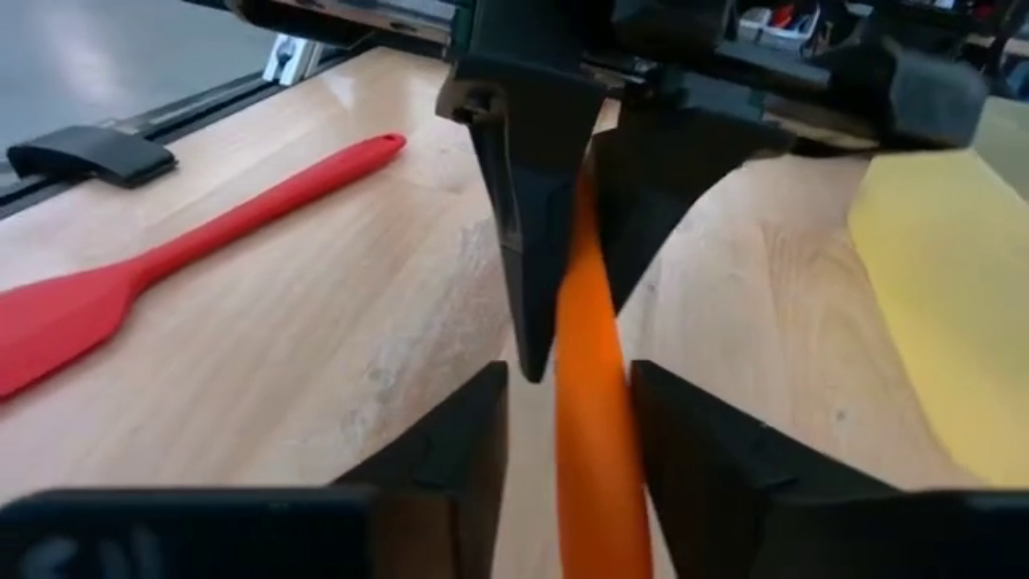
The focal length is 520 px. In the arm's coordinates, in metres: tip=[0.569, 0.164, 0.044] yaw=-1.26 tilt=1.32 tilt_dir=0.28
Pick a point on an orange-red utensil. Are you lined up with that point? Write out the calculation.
Orange-red utensil: pixel (61, 312)
Where the gripper would land if lowered vertically: (567, 380)
Error right in the image ≈ -0.134 m
Error up in the image ≈ 0.034 m
Image right, in the arm's axes = (cos(yaw), sin(yaw)) = (cos(-1.26), sin(-1.26)) = (0.306, -0.952)
Image up, in the arm's axes = (-sin(yaw), cos(yaw)) = (0.952, 0.306)
Move = error right * image right + error up * image up = -0.134 * (0.306, -0.952) + 0.034 * (0.952, 0.306) = (-0.009, 0.138) m
Target = tip + move = (0.569, 0.164) + (-0.009, 0.138) = (0.560, 0.302) m
Distance to move = sqrt((-0.009)^2 + 0.138^2) = 0.138 m
Lined up (within 0.02 m)? 0.138 >= 0.02, so no
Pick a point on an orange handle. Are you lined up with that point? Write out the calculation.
Orange handle: pixel (602, 499)
Where the gripper would land if lowered vertically: (567, 380)
Error right in the image ≈ 0.003 m
Error up in the image ≈ -0.030 m
Image right, in the arm's axes = (cos(yaw), sin(yaw)) = (cos(-1.26), sin(-1.26)) = (0.306, -0.952)
Image up, in the arm's axes = (-sin(yaw), cos(yaw)) = (0.952, 0.306)
Move = error right * image right + error up * image up = 0.003 * (0.306, -0.952) + (-0.030) * (0.952, 0.306) = (-0.028, -0.012) m
Target = tip + move = (0.569, 0.164) + (-0.028, -0.012) = (0.541, 0.152) m
Distance to move = sqrt((-0.028)^2 + (-0.012)^2) = 0.030 m
Lined up (within 0.02 m)? 0.030 >= 0.02, so no
